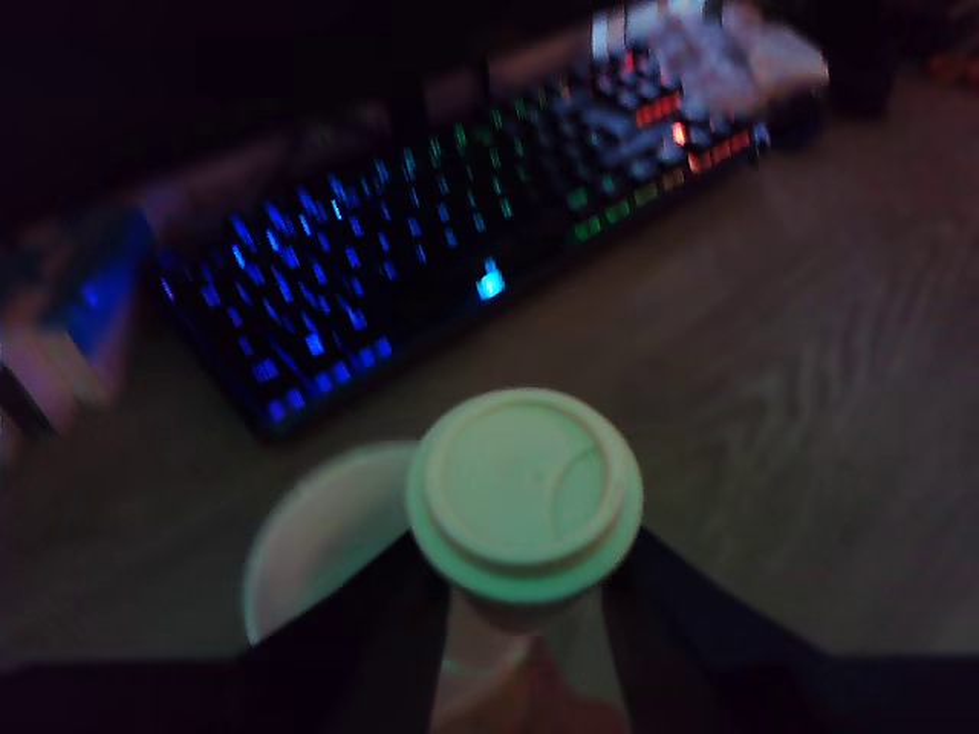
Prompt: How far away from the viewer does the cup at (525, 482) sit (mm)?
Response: 91 mm.

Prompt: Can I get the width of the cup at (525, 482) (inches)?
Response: 1.2 in.

